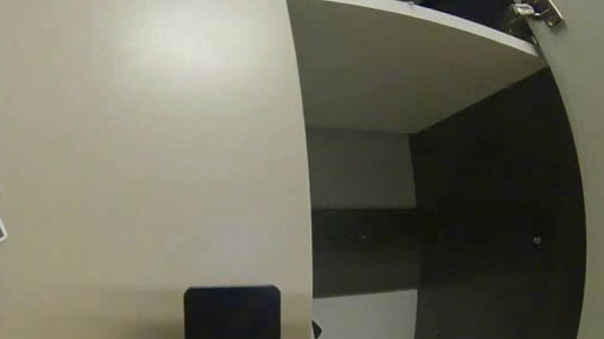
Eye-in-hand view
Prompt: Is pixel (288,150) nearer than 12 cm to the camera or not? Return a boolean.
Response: false

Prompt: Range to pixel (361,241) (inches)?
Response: 19.1 in

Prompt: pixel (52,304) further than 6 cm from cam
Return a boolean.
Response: true

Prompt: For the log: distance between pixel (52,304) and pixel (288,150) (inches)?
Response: 4.7 in

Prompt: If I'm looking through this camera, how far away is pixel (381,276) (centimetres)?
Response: 48.5 cm

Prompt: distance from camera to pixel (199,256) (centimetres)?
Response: 13.4 cm

